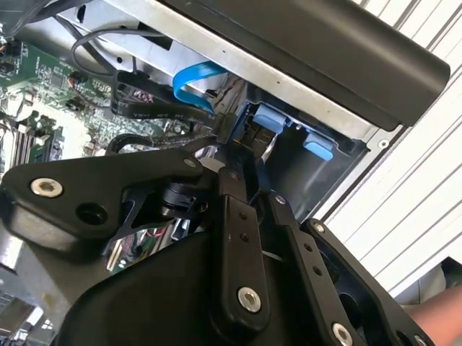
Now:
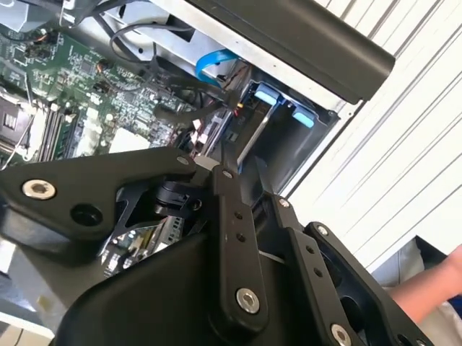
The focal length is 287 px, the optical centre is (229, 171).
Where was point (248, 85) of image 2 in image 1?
[243, 107]
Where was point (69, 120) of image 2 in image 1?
[41, 143]
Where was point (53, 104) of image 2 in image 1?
[20, 126]
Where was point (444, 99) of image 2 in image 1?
out of view
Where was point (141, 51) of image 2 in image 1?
[120, 60]
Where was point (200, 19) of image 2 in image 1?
[170, 22]
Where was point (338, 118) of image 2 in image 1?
[367, 149]
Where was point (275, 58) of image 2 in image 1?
[279, 71]
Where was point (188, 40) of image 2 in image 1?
[167, 48]
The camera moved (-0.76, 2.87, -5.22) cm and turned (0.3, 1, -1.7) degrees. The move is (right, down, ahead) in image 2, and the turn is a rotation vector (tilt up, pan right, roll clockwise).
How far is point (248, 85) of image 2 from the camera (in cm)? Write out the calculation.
In image 1: (243, 107)
Lens distortion: small
Without the rotation = (243, 107) rotated by (-0.3, -1, 1.7) degrees = (240, 109)
Shift in y = 109 - 85 = 24 px
Pixels from centre = 109 - 171 = -62 px
Depth = (focal length * move down - pixels from centre * move ahead) / shift = (287 * 2.87 - (-62) * (-5.22)) / 24 = (823.69 - 323.64) / 24 = 500.05 / 24 = 20.8 cm
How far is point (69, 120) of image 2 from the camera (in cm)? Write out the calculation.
In image 1: (41, 143)
Lens distortion: small
Without the rotation = (41, 143) rotated by (-0.3, -1, 1.7) degrees = (35, 138)
Shift in x = 35 - 69 = -34 px
Pixels from centre = 35 - 229 = -194 px
Depth = (focal length * move right - pixels from centre * move ahead) / shift = (287 * (-0.76) - (-194) * (-5.22)) / (-34) = (-218.12 - 1012.68) / (-34) = -1230.8 / (-34) = 36.2 cm
